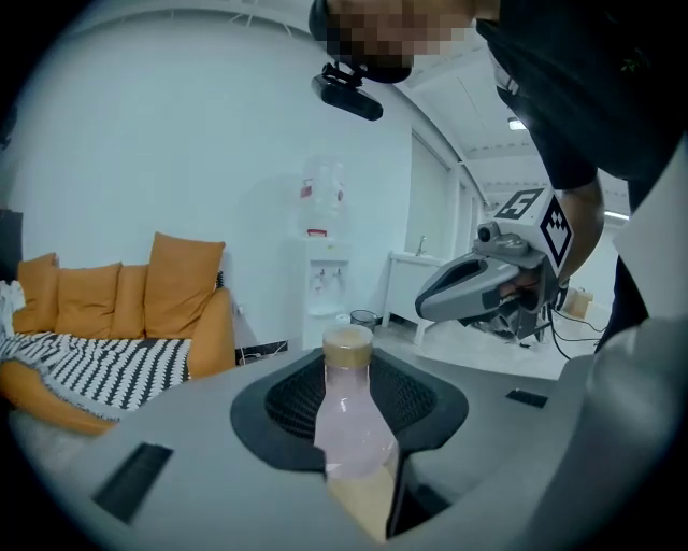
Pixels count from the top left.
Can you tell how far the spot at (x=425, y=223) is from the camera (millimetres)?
I'd estimate 2344 millimetres.
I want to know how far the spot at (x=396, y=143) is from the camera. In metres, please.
Approximately 1.499 metres.
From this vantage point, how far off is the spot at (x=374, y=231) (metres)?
Roughly 1.529 metres.
